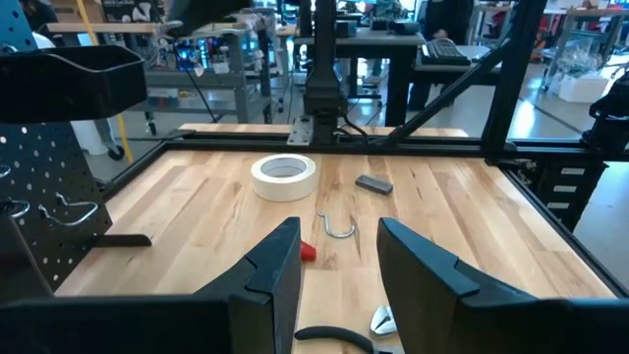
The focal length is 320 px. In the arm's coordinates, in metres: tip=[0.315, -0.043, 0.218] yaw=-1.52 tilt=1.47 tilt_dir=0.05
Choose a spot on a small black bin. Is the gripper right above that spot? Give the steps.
Small black bin: pixel (77, 83)
Spot straight below the gripper: below the image
Gap right in the image: about -0.204 m
Gap up in the image: about 0.175 m
Image right, in the arm's axes = (cos(yaw), sin(yaw)) = (cos(-1.52), sin(-1.52)) = (0.051, -0.999)
Image up, in the arm's axes = (-sin(yaw), cos(yaw)) = (0.999, 0.051)
Move = gap right * image right + gap up * image up = -0.204 * (0.051, -0.999) + 0.175 * (0.999, 0.051) = (0.164, 0.213) m
Goal = tip + move = (0.315, -0.043) + (0.164, 0.213) = (0.479, 0.170) m
Distance to move = sqrt(0.164^2 + 0.213^2) = 0.269 m
Lined up (within 0.02 m)? 0.269 >= 0.02, so no
